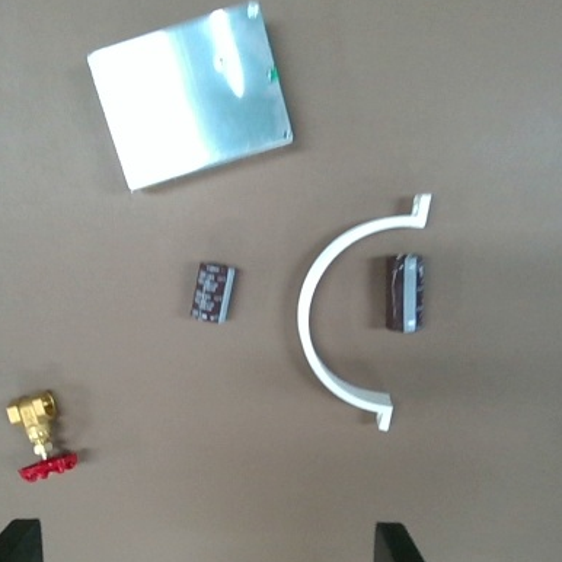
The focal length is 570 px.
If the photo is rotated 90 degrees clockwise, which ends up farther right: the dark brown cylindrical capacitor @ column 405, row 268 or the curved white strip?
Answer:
The dark brown cylindrical capacitor.
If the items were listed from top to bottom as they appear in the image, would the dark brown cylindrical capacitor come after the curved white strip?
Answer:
No.
